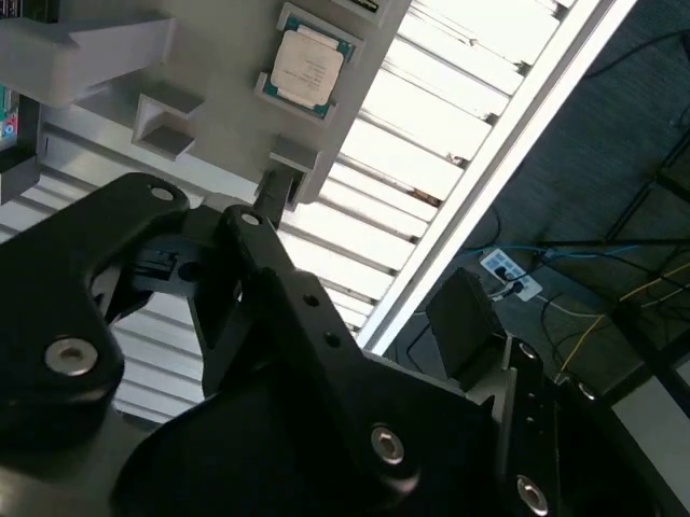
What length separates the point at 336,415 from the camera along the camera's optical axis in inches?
2.47

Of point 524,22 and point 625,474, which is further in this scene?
point 524,22

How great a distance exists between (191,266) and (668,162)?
4.601 ft

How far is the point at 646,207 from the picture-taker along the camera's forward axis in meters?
1.198

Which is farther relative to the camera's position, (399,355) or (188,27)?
(399,355)

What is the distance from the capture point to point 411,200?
36.5cm

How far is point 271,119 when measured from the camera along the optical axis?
0.325 metres

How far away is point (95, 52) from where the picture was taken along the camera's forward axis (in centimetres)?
21.2

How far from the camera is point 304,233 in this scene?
1.265 ft

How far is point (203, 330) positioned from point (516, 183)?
1.227m

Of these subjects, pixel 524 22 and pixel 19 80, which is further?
pixel 524 22

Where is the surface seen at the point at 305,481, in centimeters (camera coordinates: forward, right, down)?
(6.1, -0.5, 3.3)

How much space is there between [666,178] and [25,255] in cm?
144.3

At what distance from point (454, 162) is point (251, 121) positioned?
6.50 inches

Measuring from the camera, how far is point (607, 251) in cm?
120.8

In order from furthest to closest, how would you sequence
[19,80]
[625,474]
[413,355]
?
[413,355] > [19,80] > [625,474]

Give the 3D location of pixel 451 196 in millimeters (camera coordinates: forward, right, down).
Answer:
(360, 91, -50)

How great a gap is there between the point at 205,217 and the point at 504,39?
28.0 centimetres

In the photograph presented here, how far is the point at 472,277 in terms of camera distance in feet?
0.474

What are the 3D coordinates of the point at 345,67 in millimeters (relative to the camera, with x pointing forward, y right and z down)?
(298, 1, -133)

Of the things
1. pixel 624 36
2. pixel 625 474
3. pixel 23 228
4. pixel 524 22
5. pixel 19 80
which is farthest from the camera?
pixel 624 36

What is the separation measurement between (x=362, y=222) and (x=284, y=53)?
151 millimetres

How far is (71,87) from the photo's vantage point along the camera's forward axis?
7.66 inches
